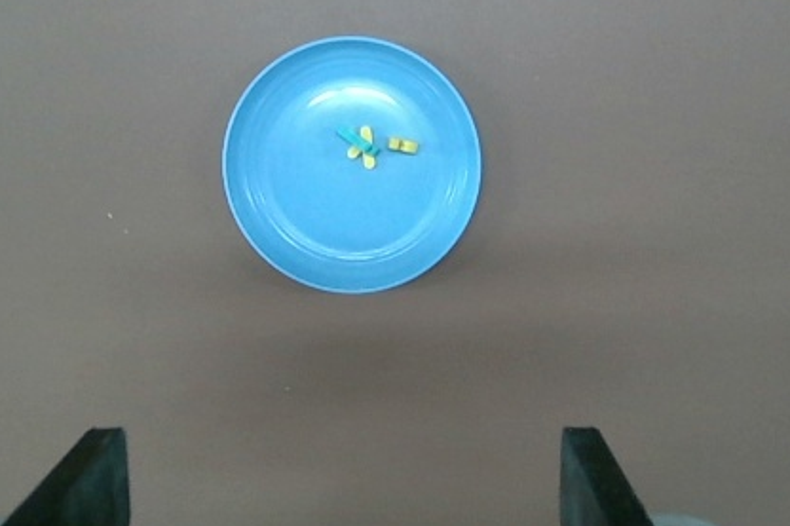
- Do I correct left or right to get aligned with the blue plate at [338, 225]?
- left
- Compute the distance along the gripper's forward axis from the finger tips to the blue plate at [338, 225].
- 0.420 m
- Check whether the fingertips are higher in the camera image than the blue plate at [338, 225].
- no
